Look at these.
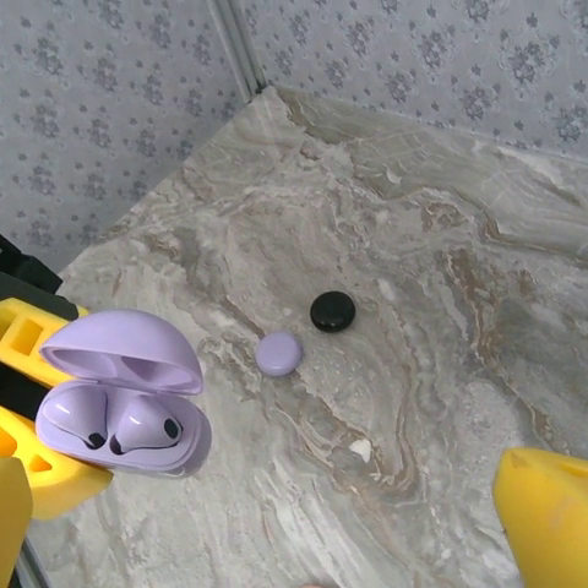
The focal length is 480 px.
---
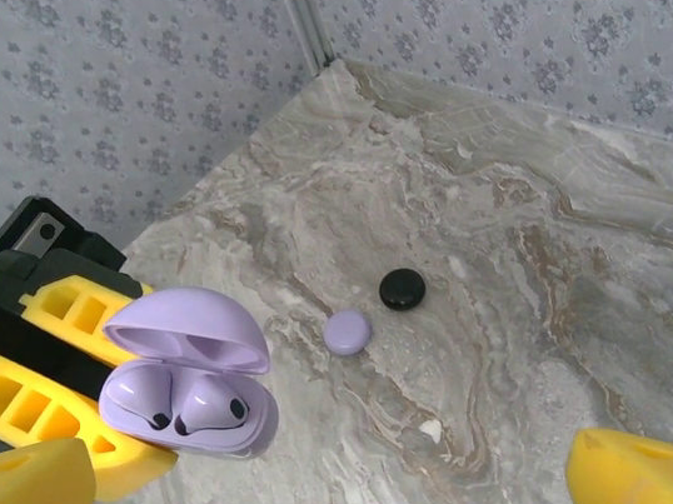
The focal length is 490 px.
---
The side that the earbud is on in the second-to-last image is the left.
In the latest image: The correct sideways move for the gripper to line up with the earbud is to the left.
